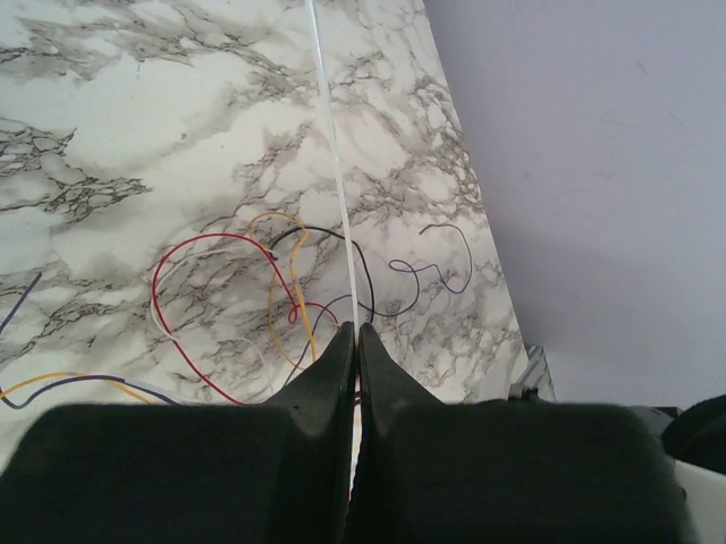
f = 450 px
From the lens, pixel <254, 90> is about 411 mm away.
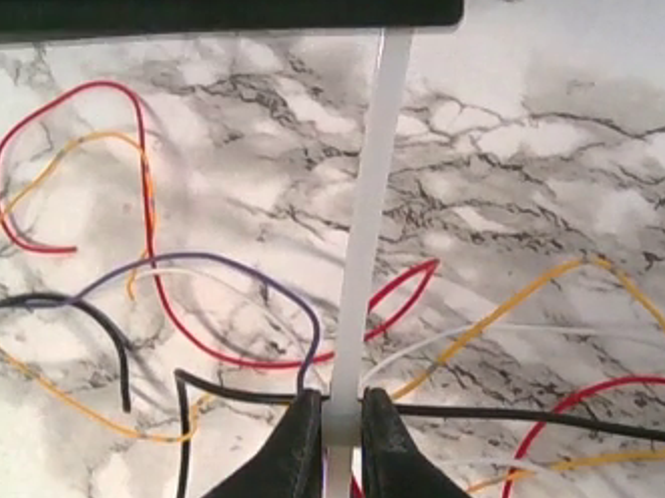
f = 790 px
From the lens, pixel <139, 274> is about 299 mm away.
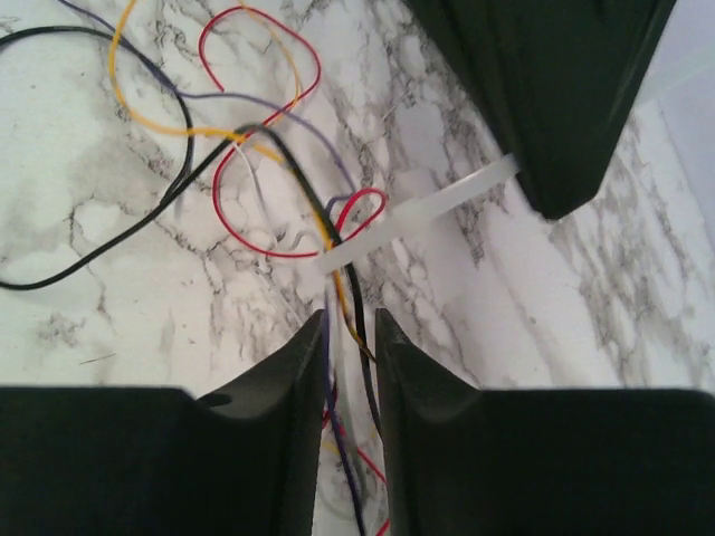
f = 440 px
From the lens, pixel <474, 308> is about 283 mm away.
